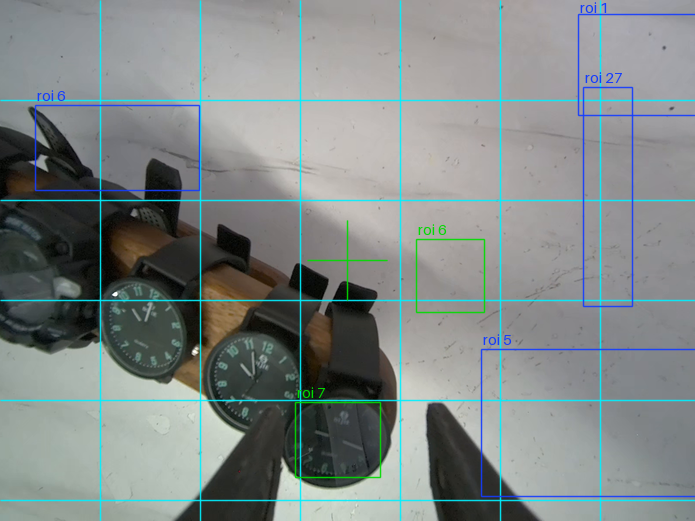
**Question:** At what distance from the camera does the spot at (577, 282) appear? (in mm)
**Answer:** 199 mm

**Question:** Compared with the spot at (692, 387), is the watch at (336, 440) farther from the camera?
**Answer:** No

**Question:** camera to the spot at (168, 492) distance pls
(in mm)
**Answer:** 200 mm

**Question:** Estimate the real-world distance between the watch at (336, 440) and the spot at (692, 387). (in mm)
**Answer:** 249 mm

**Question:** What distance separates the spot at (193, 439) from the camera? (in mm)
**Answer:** 202 mm

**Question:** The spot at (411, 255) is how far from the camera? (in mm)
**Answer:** 204 mm

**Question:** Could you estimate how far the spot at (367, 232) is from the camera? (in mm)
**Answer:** 206 mm

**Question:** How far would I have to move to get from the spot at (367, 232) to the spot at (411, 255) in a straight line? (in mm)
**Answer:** 34 mm

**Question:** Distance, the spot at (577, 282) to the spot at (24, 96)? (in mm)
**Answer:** 424 mm

